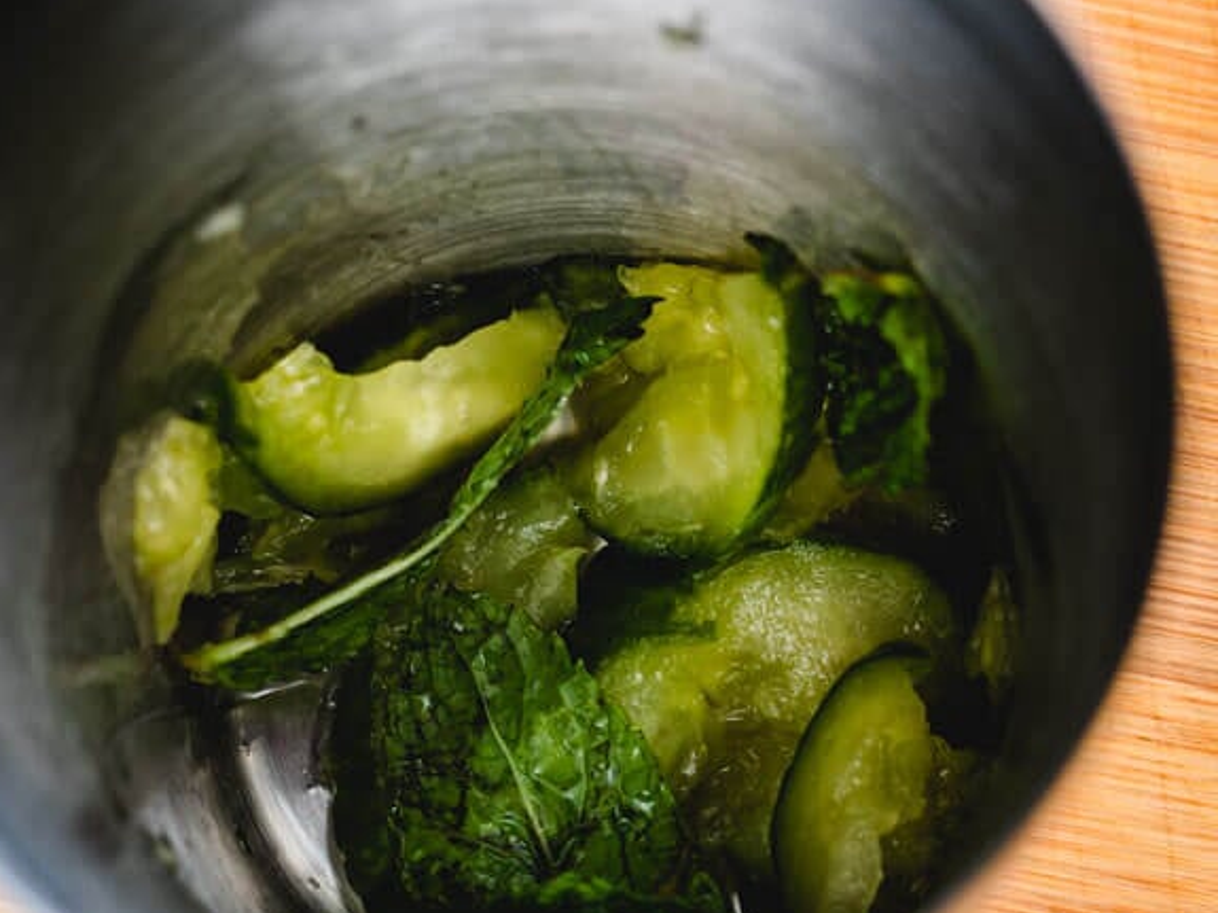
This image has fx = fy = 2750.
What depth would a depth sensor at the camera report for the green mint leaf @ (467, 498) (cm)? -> 20.0 cm
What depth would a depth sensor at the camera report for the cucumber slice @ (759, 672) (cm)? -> 21.2 cm
